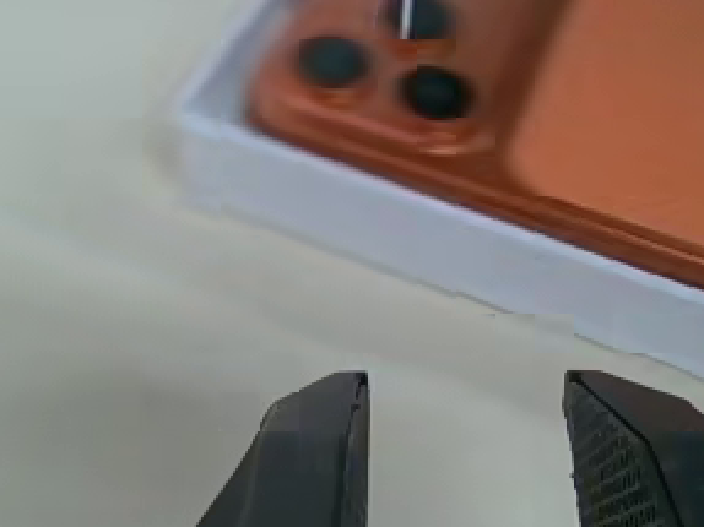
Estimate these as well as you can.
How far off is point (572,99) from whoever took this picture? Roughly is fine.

The distance between the lens and point (572,99) is 7 inches.

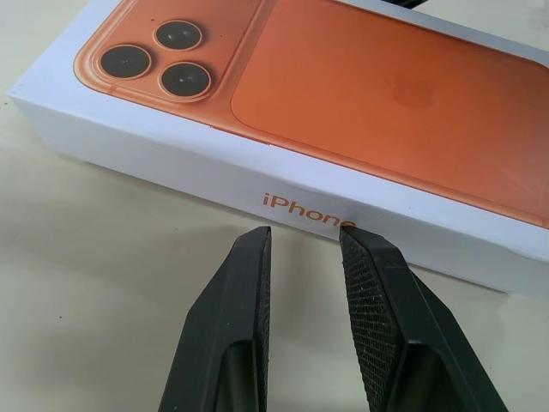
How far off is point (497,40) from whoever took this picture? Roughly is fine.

The distance between the lens and point (497,40) is 5 inches.

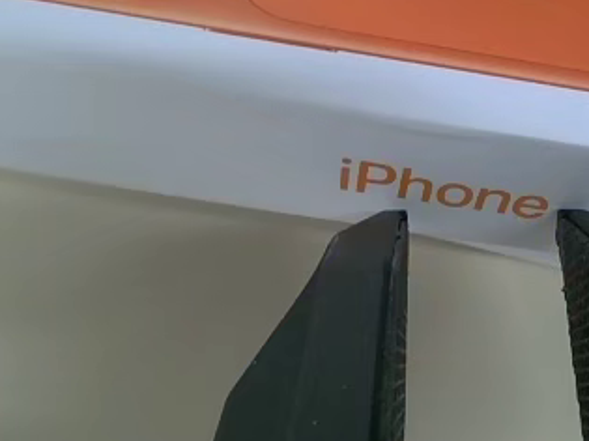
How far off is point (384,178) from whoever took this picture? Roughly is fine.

The distance between the lens and point (384,178) is 4 inches.

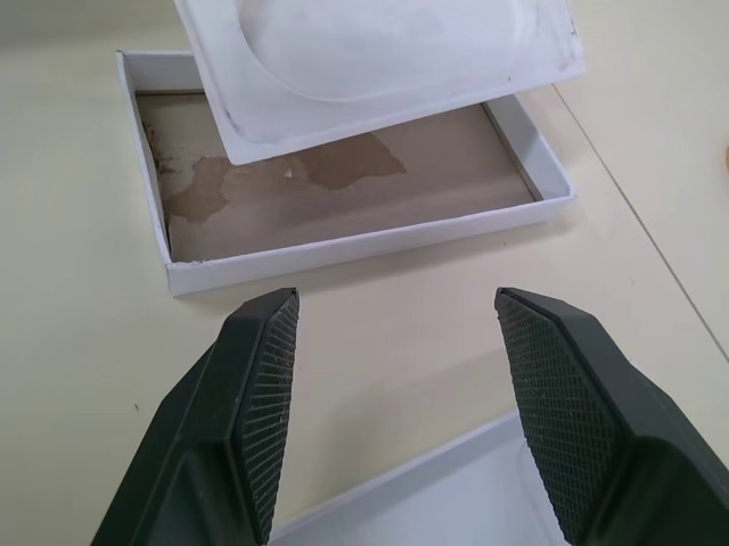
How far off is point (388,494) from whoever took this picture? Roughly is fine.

The distance between the lens and point (388,494) is 6 inches.

